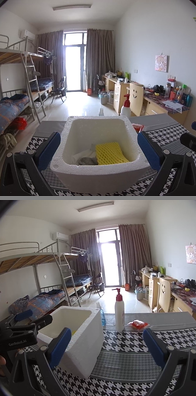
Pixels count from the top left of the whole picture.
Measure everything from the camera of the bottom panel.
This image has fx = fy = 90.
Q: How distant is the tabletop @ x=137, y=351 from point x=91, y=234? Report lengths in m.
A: approx. 4.2 m
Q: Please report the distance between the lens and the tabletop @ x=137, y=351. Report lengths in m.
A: approx. 0.3 m
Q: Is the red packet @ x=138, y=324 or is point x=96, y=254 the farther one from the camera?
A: point x=96, y=254
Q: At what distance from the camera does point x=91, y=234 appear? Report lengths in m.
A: approx. 3.3 m
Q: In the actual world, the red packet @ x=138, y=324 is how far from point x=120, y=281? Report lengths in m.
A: approx. 3.6 m
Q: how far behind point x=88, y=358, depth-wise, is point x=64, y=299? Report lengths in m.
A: approx. 1.9 m
